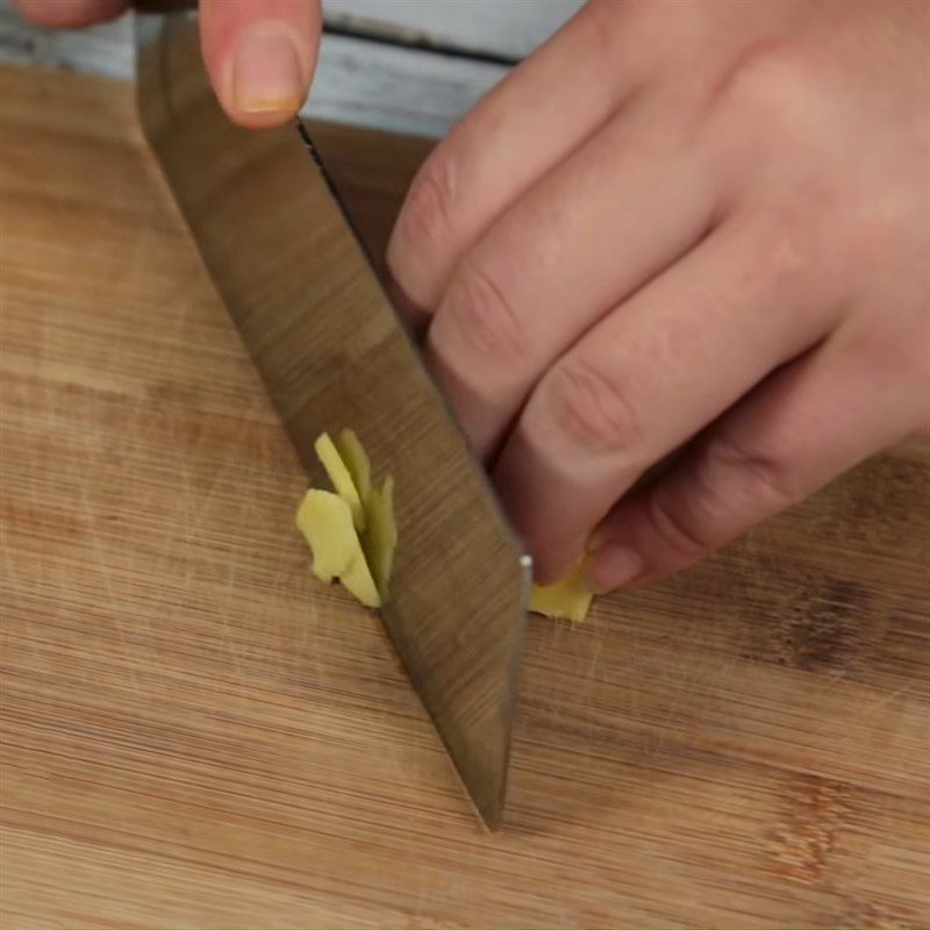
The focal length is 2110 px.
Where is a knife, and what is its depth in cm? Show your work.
Position in the image: (356, 390)
Endpoints: (158, 12), (501, 814)
Size in the image = √((501 − 158)² + (814 − 12)²) = 872 px
True size ≈ 15.5 cm
Depth = focal length × true size / size in the image = 2110 × 15.5 / 872 = 37.5 cm
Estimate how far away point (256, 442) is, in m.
0.402
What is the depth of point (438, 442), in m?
0.347
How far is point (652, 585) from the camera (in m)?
0.386
